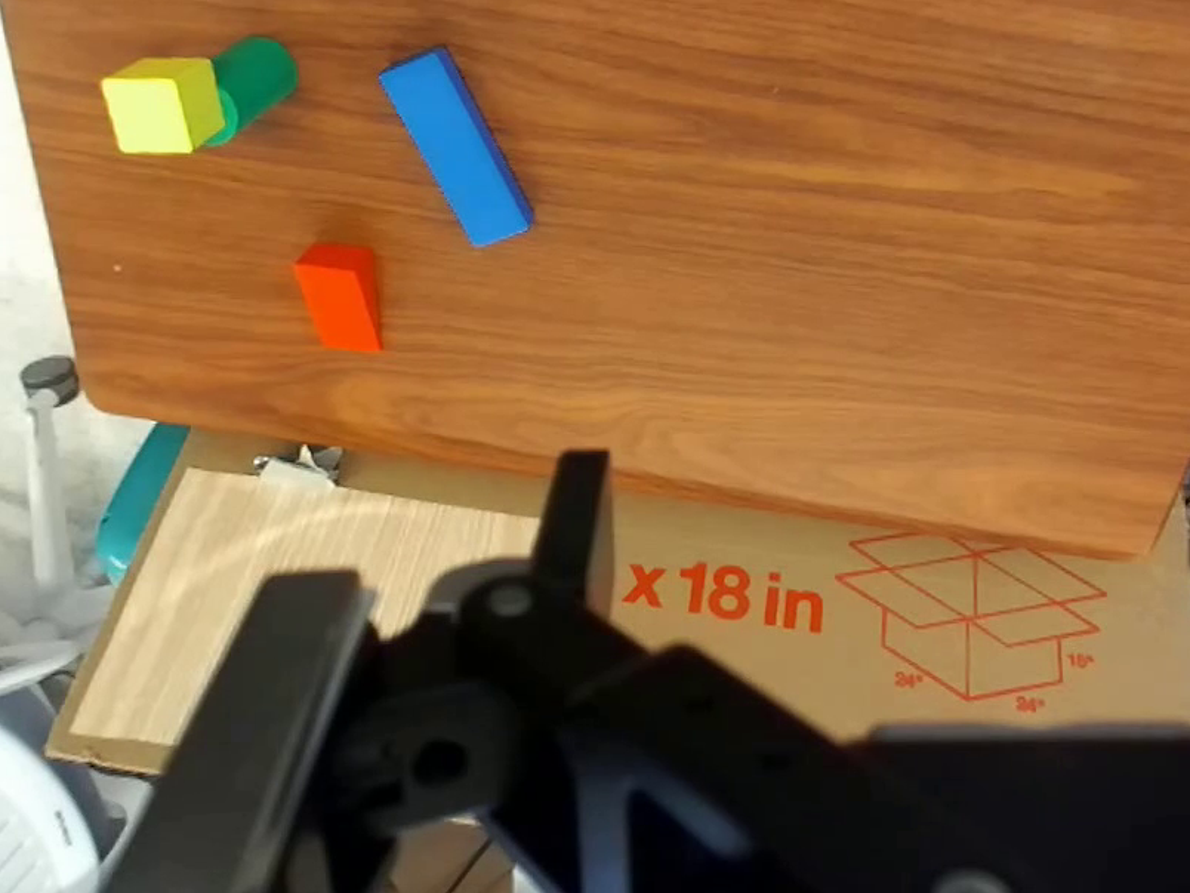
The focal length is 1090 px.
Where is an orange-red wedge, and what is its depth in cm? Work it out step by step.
Position in the image: (342, 296)
Edges: (303, 301), (378, 296)
Size in the image = sqrt((378 - 303)**2 + (301 - 296)**2) = 75 px
Physical size ~ 3.8 cm
Depth = focal length * physical size / size in the image = 1090 * 3.8 / 75 = 55.2 cm
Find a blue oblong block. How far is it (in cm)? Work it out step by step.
Position in the image: (458, 147)
Edges: (410, 60), (504, 239)
Size in the image = sqrt((504 - 410)**2 + (239 - 60)**2) = 202 px
Physical size ~ 9.0 cm
Depth = focal length * physical size / size in the image = 1090 * 9.0 / 202 = 48.6 cm
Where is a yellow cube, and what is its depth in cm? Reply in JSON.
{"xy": [163, 107], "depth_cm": 42.2}
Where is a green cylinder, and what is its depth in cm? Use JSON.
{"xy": [258, 80], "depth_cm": 46.8}
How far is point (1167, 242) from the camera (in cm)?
49.5
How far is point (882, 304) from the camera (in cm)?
52.8
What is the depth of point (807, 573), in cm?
60.1
